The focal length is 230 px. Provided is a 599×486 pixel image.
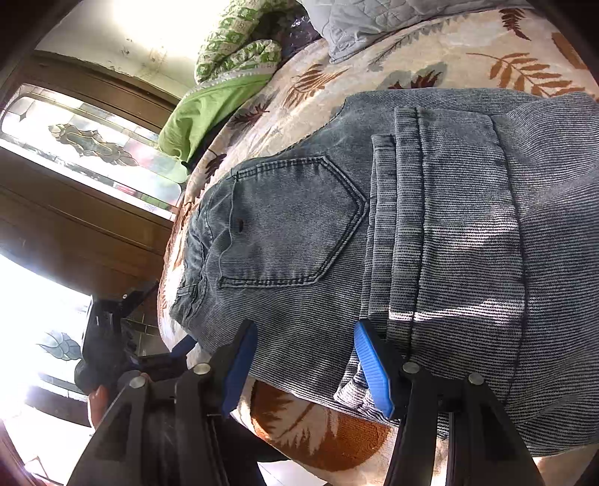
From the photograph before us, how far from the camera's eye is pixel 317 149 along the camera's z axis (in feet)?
0.559

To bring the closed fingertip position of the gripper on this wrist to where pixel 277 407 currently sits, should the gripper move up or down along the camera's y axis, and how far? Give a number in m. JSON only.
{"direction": "down", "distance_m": 0.078}

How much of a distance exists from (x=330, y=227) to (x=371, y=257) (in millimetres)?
40

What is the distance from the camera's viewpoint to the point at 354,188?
146 millimetres

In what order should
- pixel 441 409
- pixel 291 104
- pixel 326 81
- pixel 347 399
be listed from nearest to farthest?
pixel 441 409 → pixel 347 399 → pixel 326 81 → pixel 291 104

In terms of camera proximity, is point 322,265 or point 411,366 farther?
point 322,265

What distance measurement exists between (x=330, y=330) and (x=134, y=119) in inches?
47.13

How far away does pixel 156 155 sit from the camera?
802 millimetres

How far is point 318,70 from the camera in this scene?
12.20 inches

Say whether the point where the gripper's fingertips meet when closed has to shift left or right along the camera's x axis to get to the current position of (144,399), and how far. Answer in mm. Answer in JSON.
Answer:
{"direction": "left", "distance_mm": 55}

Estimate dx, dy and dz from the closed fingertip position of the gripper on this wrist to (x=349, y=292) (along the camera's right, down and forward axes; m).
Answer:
(0.026, -0.019, 0.003)

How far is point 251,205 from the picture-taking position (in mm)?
199

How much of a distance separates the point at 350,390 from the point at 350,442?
1.93 inches

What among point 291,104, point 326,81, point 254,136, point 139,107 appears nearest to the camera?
point 326,81

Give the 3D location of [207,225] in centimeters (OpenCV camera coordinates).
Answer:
(-10.6, -4.1, 23.5)

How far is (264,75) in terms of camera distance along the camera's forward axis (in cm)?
39.9

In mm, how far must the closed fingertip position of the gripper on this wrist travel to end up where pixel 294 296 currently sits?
30

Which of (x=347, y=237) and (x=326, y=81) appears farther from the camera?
(x=326, y=81)

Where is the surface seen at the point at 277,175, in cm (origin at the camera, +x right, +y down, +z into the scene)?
(-2.2, -7.4, 18.4)

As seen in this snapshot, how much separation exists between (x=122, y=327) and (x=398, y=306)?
0.255 metres

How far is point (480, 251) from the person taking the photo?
0.272 feet

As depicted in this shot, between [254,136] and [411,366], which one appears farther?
[254,136]

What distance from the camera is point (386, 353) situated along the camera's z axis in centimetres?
8.5

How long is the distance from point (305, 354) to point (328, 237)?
0.251 feet

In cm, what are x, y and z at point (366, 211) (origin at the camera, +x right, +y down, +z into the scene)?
(3.9, -3.2, 13.8)

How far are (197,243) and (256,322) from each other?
0.163 meters

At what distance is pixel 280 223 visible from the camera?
0.181 m
